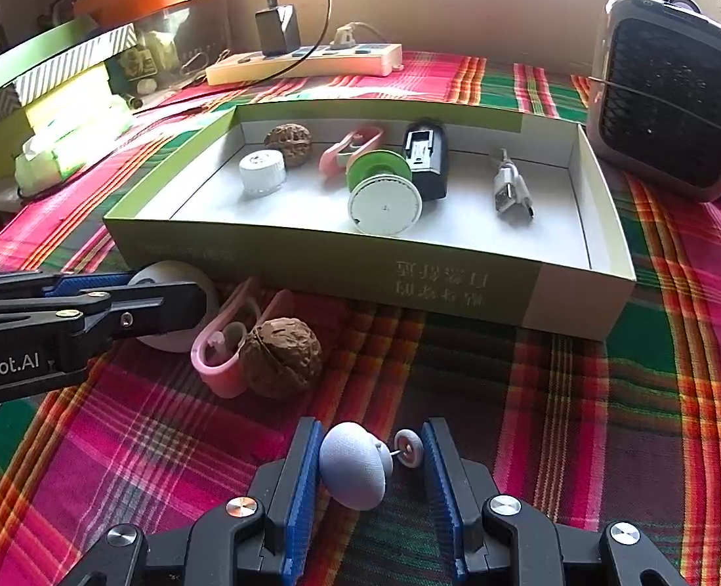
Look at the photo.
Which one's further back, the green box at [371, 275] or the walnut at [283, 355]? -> It's the green box.
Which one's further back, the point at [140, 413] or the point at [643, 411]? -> It's the point at [140, 413].
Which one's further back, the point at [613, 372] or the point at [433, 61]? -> It's the point at [433, 61].
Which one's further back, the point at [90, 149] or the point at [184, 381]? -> It's the point at [90, 149].
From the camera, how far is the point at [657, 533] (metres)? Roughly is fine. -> It's about 0.09 metres away.
